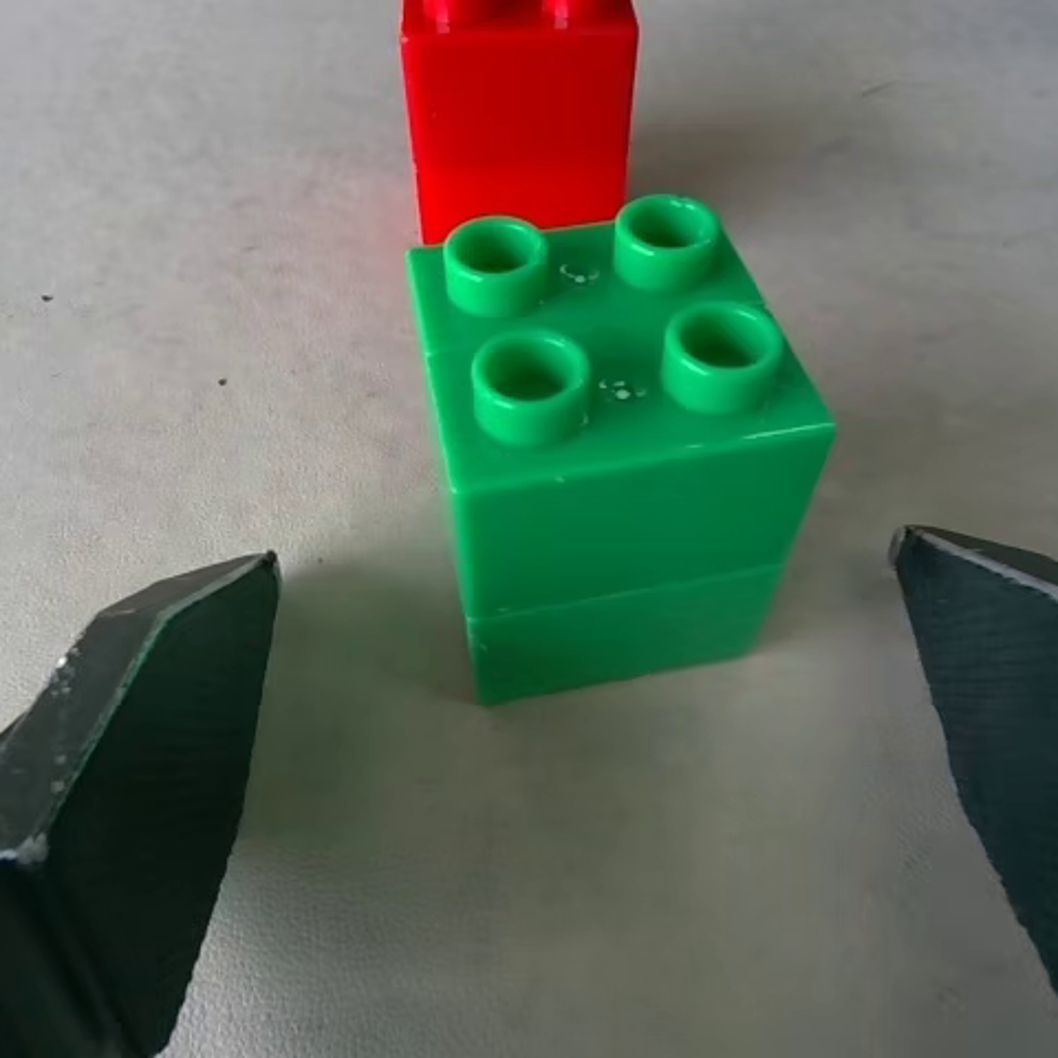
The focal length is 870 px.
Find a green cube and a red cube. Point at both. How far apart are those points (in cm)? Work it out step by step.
Green cube: at (618, 439), depth ≈ 7.1 cm
Red cube: at (521, 109), depth ≈ 11.5 cm
Difference in the image plane ≈ 5.0 cm
Depth difference = 11.5 − 7.1 = 4.4 cm
Total distance = √(difference in the image plane² + depth difference²) = √(5.0² + 4.4²) = 6.7 cm
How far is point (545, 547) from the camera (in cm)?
7.6
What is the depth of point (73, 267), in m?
0.139
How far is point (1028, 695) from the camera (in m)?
0.074
